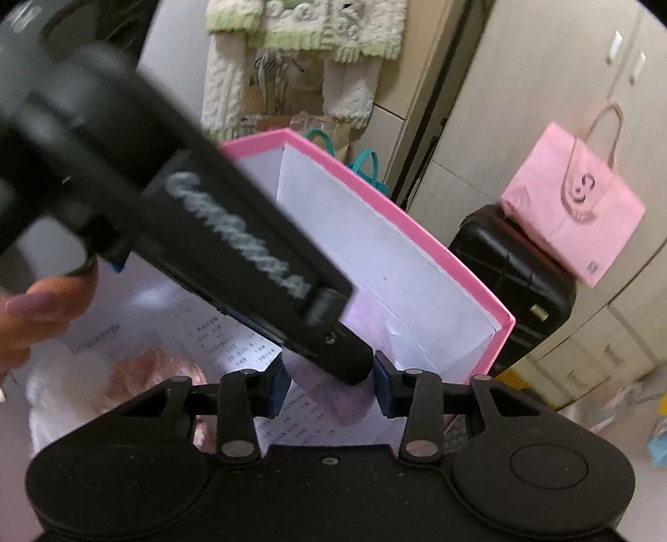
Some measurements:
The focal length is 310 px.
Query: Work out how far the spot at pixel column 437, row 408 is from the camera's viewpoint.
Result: about 3.0 in
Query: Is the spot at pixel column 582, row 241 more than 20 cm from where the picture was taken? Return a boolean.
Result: true
